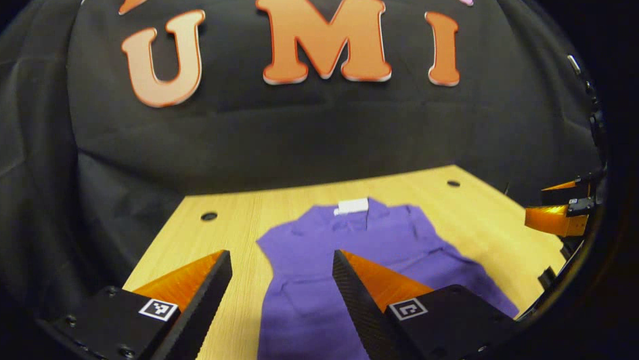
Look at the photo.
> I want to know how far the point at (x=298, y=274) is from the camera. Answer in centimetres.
37.9 centimetres
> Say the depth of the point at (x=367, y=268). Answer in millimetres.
123 millimetres
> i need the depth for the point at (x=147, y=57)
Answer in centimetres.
38.1 centimetres
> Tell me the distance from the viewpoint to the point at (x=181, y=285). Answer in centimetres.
8.3 centimetres
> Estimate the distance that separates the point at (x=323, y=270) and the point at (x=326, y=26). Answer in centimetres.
64.6 centimetres
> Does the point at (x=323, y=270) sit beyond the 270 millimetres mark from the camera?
Yes
